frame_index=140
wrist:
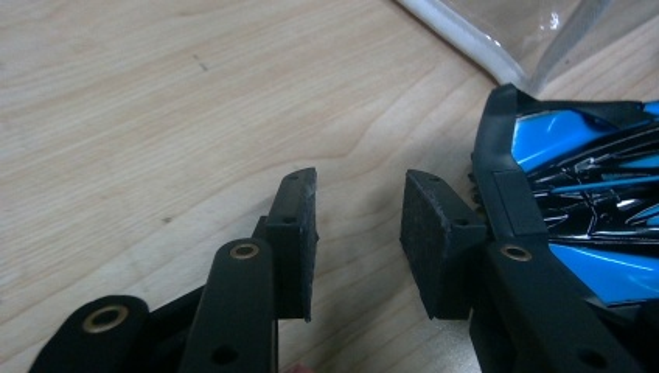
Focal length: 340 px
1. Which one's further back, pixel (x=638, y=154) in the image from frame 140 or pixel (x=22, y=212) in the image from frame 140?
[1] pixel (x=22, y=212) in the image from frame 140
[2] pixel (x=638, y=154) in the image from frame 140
1
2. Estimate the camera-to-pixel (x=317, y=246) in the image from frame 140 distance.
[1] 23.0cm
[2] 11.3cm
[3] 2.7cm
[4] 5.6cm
2
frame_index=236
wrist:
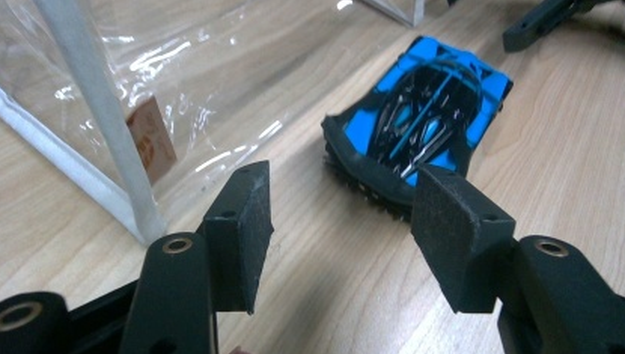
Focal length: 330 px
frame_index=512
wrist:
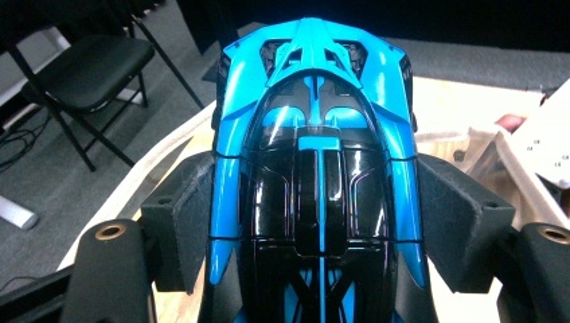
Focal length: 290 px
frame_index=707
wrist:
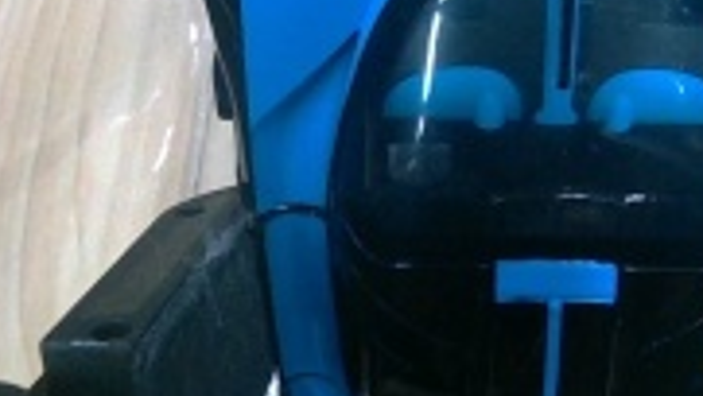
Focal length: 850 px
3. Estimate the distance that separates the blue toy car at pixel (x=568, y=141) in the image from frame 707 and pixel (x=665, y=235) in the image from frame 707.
1.3cm.
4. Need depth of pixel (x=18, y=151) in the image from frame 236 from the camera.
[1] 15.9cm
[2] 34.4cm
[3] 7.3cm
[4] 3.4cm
1
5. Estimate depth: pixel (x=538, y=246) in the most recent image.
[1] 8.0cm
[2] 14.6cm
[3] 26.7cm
1
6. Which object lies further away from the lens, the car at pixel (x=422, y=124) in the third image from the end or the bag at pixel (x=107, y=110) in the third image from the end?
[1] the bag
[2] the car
2
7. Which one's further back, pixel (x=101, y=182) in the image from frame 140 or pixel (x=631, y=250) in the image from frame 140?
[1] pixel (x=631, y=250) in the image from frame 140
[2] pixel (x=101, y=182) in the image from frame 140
2
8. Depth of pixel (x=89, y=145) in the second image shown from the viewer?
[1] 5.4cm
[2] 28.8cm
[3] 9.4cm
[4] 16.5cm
4
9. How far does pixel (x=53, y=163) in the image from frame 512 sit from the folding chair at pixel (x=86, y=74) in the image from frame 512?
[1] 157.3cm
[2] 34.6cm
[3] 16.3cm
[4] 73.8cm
4
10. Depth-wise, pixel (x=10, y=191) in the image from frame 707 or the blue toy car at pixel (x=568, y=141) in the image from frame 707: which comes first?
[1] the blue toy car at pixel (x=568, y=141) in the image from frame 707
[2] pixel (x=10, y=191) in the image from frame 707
1
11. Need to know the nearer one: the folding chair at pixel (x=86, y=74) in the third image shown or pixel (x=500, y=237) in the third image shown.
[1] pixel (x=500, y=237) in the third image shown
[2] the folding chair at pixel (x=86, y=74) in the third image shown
1
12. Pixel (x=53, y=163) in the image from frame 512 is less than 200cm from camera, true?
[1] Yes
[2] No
1
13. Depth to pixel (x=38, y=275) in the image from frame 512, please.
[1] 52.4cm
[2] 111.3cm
2
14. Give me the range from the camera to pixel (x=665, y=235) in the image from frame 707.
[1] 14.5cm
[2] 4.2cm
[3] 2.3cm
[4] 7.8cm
4
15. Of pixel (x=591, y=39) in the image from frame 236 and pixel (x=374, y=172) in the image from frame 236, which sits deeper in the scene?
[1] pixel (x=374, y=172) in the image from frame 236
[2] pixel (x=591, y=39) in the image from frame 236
2
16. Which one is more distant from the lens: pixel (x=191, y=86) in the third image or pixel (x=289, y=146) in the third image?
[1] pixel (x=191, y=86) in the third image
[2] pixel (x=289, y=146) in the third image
1
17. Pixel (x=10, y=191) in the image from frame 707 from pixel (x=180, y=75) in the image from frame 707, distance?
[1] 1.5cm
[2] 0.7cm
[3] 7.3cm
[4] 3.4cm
3
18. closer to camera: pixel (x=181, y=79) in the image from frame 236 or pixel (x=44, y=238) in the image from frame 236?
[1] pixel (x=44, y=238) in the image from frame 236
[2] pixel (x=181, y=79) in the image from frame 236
1
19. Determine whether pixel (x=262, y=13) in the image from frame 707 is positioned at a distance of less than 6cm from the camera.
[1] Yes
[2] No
2
